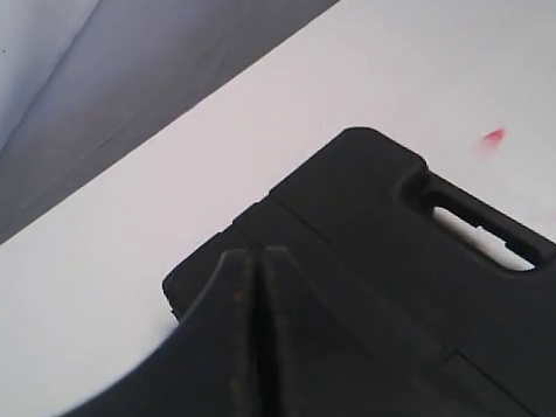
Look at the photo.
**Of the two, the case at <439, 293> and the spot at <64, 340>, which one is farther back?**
spot at <64, 340>

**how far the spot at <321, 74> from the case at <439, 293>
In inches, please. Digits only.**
13

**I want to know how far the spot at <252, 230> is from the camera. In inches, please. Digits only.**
18

